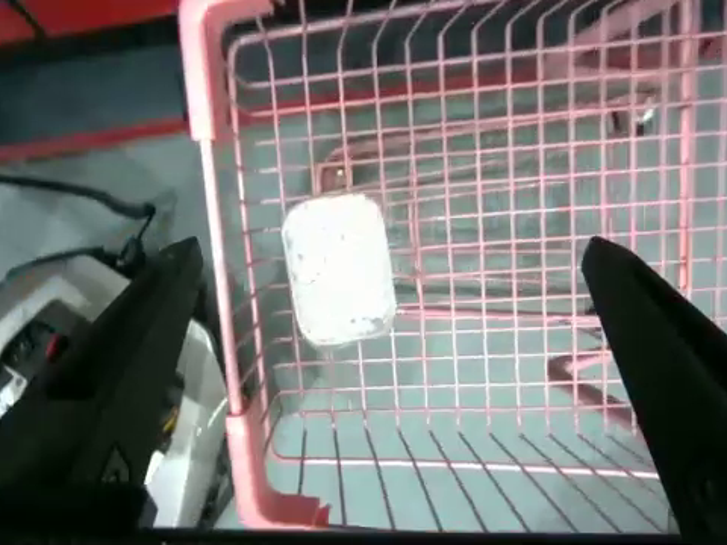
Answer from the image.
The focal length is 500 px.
> Could you estimate how far the white-topped tub @ [340, 273] is from the camera? A rough figure will do.
315 mm
> Estimate how far from the lens point [29, 137] is. A rough figure will do.
933 mm
> How far apart are point [627, 339] and the white-topped tub @ [340, 273] in real space, point to point? A rough figure will do.
222 mm
> Guess how far point [96, 185] is from the lens. A rough figure will do.
1038 mm
> Which of point [185, 209] or point [140, 250] is the shorter distance from the camera?
point [140, 250]
> Work out which of point [627, 339] and point [84, 120] is closer to the camera.
point [627, 339]
> how far apart point [140, 250] and point [185, 209]
A rough figure will do.
189 mm
